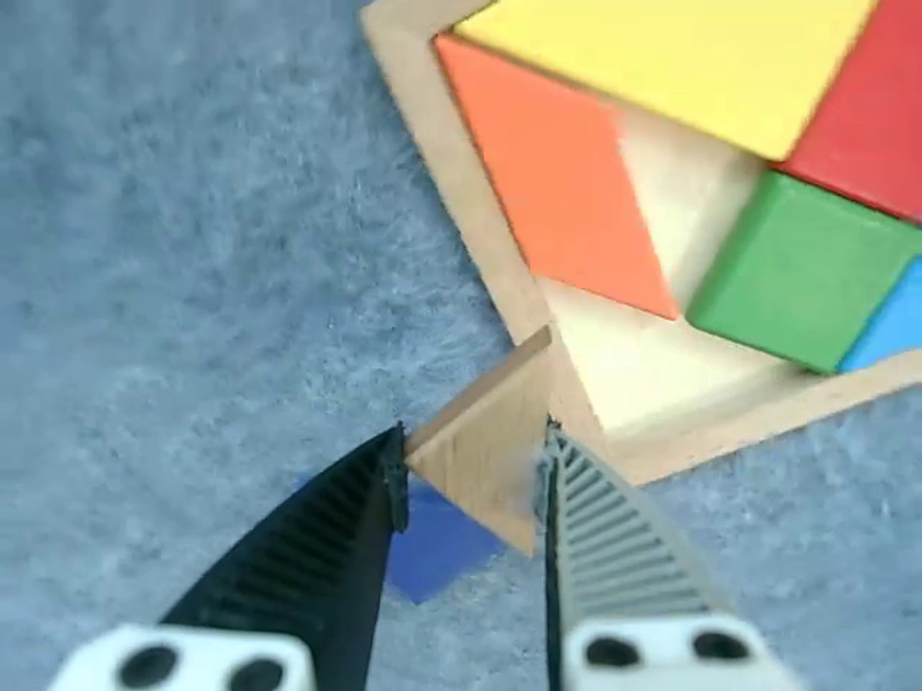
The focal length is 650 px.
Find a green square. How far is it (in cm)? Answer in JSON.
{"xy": [804, 267], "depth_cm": 13.0}
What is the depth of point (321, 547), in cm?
9.5
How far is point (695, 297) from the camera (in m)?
0.14
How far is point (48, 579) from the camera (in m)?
0.18
